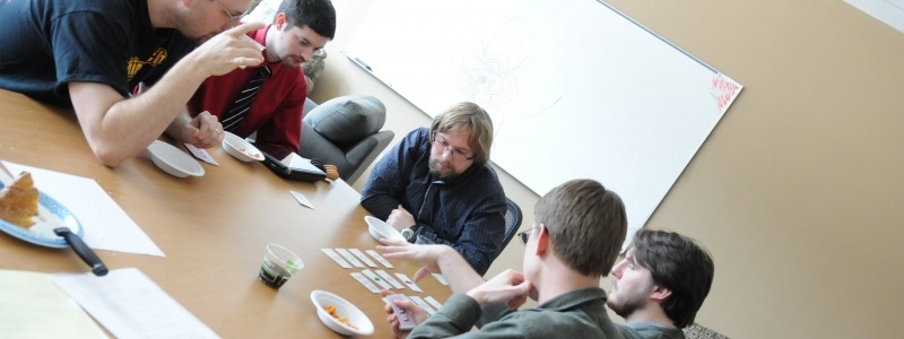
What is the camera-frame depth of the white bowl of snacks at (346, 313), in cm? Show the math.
Opposite edges: (309, 295), (373, 333)
Real size parallel to the image plane ≈ 15.4 cm
Apparent size = sqrt((373 - 309)^2 + (333 - 295)^2) = 74 px
Focal length ≈ 730 px
Distance = focal length * real size / apparent size = 730 * 15.4 / 74 = 151.9 cm
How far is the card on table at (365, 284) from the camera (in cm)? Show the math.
Opposite edges: (353, 272), (379, 293)
Real size parallel to the image plane ≈ 8.4 cm
Apparent size = sqrt((379 - 353)^2 + (293 - 272)^2) = 33 px
Distance = focal length * real size / apparent size = 730 * 8.4 / 33 = 185.8 cm
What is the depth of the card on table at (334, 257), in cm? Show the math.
Opposite edges: (324, 248), (350, 268)
Real size parallel to the image plane ≈ 8.6 cm
Apparent size = sqrt((350 - 324)^2 + (268 - 248)^2) = 33 px
Distance = focal length * real size / apparent size = 730 * 8.6 / 33 = 190.2 cm
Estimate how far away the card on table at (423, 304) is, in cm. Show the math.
Opposite edges: (411, 295), (434, 314)
Real size parallel to the image plane ≈ 7.9 cm
Apparent size = sqrt((434 - 411)^2 + (314 - 295)^2) = 30 px
Distance = focal length * real size / apparent size = 730 * 7.9 / 30 = 192.2 cm
